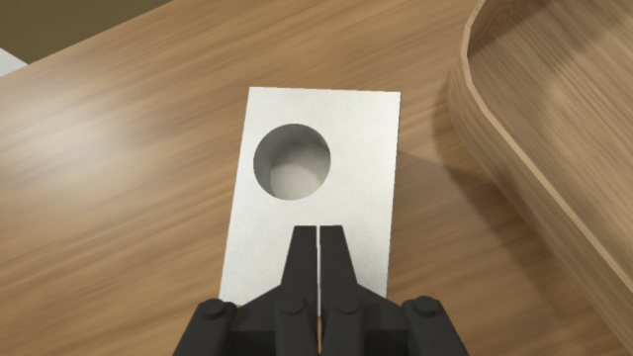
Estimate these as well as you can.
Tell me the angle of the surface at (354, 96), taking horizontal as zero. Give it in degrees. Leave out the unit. 1
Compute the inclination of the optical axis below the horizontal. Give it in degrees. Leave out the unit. 74
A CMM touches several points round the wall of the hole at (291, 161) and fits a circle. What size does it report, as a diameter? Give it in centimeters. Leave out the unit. 3
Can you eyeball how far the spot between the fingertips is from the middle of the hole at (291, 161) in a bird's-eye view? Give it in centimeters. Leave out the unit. 4
